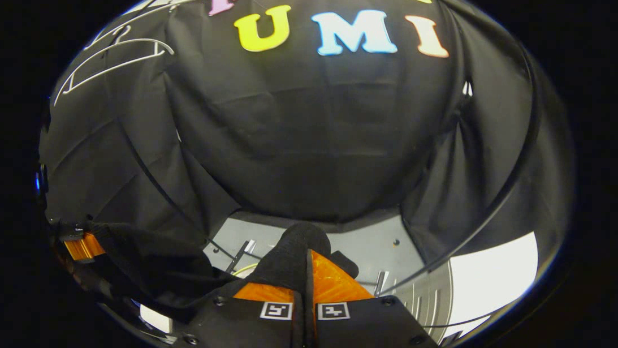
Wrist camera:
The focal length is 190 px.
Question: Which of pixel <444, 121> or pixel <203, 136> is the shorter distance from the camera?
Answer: pixel <444, 121>

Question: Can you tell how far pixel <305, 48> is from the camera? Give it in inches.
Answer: 23.6 in

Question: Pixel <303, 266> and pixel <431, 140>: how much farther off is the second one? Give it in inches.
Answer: 26.3 in

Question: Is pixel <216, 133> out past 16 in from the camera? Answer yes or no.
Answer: yes

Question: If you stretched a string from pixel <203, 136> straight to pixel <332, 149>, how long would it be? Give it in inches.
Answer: 27.9 in

